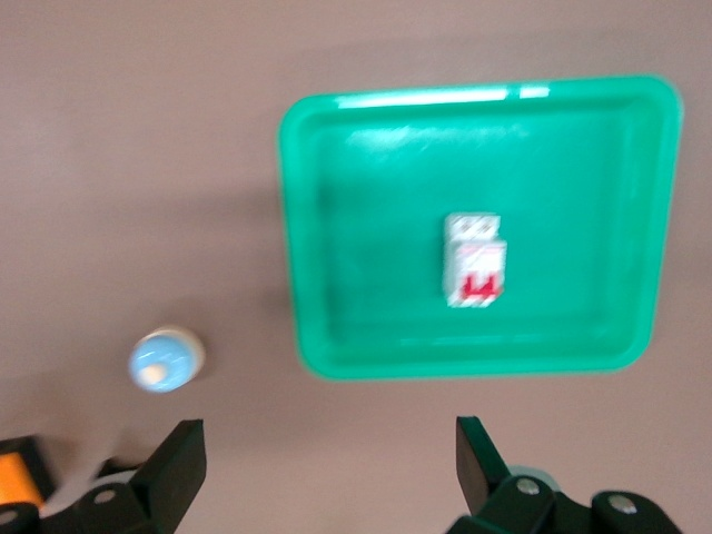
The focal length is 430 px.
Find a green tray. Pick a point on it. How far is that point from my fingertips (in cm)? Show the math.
Where the fingertips would meet: at (330, 425), depth ~ 16.4 cm
Green tray: at (570, 158), depth ~ 38.6 cm
Forward = object depth - fingertip depth = 38.6 - 16.4 = 22.2 cm
Right of the fingertips ~ 20.2 cm
Down from the fingertips ~ -15.9 cm
Straight-line distance = sqrt(forward**2 + right**2 + down**2) = sqrt(22.2**2 + 20.2**2 + (-15.9)**2) = 34.0 cm
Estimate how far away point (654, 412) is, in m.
0.456
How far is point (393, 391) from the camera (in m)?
0.460
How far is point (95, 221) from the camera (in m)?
0.419
